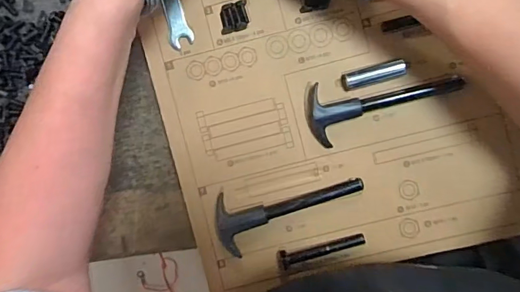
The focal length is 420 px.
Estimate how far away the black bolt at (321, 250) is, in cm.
37.1
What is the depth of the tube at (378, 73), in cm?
36.4
